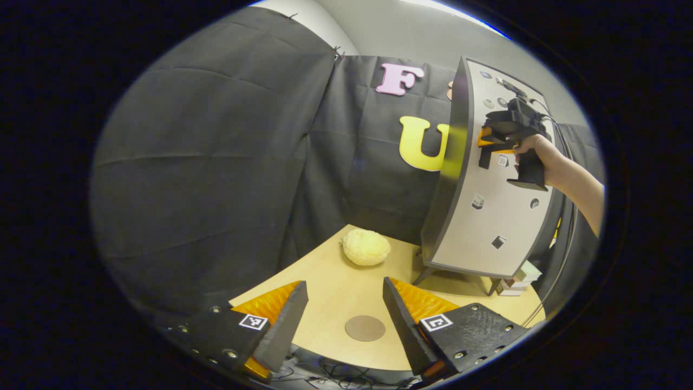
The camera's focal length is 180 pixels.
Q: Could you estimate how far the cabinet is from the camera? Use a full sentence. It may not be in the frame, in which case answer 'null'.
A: From the viewpoint of this photo, the cabinet is 43.4 cm away.
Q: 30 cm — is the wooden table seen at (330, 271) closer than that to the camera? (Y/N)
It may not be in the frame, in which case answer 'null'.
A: N
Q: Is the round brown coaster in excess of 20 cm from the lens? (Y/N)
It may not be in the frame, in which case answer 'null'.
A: Y
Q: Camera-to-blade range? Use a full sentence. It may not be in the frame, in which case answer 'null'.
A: null
